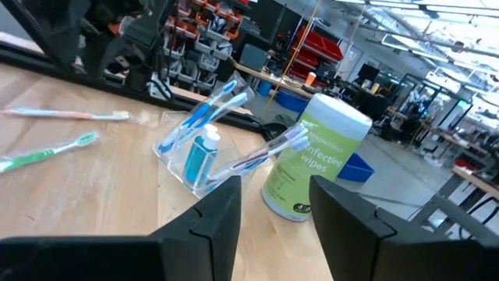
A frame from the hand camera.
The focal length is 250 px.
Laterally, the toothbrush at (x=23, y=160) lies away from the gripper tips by 30 cm to the left.
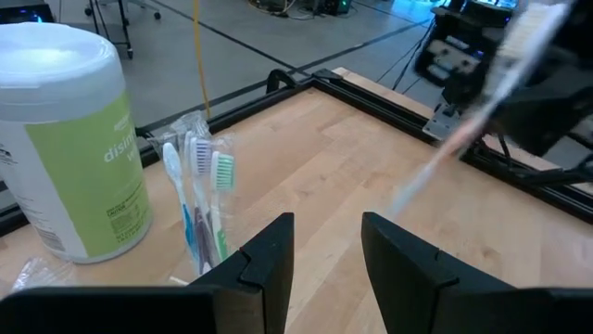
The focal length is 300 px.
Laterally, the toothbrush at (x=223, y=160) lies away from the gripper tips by 6 cm to the left.
